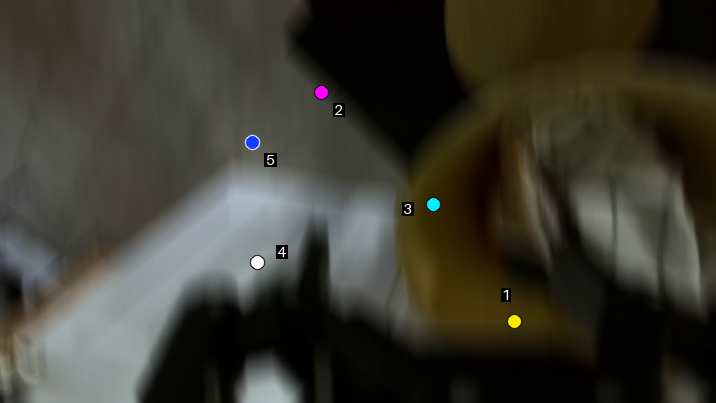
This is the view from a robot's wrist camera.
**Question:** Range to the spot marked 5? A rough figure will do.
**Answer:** 1.5m

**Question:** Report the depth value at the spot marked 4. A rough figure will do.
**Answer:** 1.1m

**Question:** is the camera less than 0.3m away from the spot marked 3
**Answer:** Nope

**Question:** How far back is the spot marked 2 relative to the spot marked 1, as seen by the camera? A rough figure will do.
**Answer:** 0.8m

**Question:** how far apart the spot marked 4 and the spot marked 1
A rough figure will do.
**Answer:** 0.8m

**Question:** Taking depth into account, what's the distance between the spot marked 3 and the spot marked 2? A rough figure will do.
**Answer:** 1.0m

